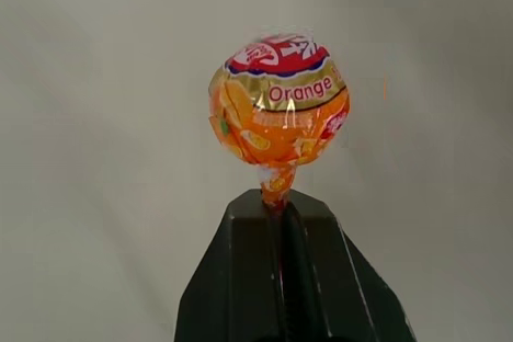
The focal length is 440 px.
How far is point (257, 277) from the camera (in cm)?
6.7
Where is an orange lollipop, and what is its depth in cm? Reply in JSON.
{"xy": [278, 114], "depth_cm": 7.9}
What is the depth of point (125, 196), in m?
0.13
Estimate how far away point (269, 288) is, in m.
0.07
